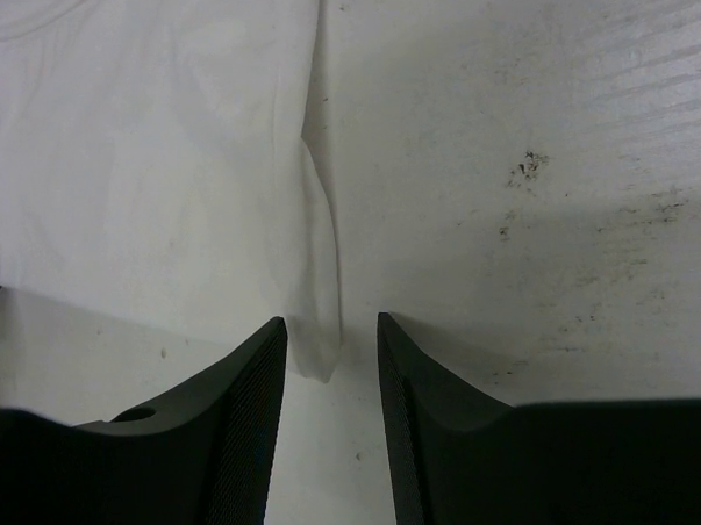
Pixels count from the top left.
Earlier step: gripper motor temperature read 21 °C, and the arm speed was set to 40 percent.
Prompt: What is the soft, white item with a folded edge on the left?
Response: A piece of white fabric

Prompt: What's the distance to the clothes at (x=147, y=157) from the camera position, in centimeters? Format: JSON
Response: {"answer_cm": 21.8}

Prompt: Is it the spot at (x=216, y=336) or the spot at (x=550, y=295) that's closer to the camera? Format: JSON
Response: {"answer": "spot at (x=550, y=295)"}

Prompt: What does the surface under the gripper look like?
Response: A whitish surface with dark scuff marks

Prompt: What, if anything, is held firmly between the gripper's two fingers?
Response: Nothing, the fingers are open

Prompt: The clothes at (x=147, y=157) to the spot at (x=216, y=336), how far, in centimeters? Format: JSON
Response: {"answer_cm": 9.3}

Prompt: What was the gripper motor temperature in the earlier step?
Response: 21 °C

